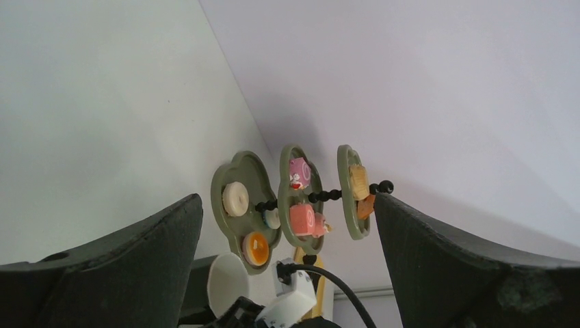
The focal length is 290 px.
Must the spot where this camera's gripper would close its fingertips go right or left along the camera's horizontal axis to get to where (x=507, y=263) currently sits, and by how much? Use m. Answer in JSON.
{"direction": "right", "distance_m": 0.048}

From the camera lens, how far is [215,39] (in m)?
0.718

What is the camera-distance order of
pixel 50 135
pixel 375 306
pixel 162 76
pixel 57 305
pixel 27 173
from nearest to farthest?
pixel 57 305, pixel 27 173, pixel 50 135, pixel 162 76, pixel 375 306

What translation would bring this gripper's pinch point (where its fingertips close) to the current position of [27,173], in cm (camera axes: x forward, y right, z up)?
(14.0, -26.1, 0.9)

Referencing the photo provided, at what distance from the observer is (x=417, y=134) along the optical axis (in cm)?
75.7

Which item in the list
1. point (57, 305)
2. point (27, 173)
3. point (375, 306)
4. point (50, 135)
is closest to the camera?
point (57, 305)

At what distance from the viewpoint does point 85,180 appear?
34.1cm

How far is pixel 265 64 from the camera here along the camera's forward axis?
733mm

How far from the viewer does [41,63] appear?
325 millimetres

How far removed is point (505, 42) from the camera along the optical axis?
1.988 ft

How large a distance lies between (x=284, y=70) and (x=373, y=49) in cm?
21.6

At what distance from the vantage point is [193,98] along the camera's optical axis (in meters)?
0.578

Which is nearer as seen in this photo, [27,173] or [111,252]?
[111,252]

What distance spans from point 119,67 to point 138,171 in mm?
155

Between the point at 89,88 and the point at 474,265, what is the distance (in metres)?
0.445

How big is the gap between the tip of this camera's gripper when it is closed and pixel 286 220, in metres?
0.386

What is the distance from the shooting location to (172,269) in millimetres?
110

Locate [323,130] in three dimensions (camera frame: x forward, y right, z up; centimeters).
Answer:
(80.2, 8.8, 9.5)

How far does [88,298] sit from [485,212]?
1.001 metres

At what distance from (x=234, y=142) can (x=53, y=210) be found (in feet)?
1.383

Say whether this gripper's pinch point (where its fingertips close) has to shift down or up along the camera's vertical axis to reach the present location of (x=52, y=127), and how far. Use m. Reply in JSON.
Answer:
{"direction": "up", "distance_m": 0.059}

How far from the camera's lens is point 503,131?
70.9 cm

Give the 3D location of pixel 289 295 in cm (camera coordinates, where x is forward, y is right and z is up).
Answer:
(29.6, -0.2, -13.2)

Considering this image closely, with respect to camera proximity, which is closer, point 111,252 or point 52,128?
point 111,252

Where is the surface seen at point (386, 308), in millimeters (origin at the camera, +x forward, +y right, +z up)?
(1065, 348, -524)

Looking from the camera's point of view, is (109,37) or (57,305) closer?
(57,305)

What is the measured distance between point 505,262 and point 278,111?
29.78 inches
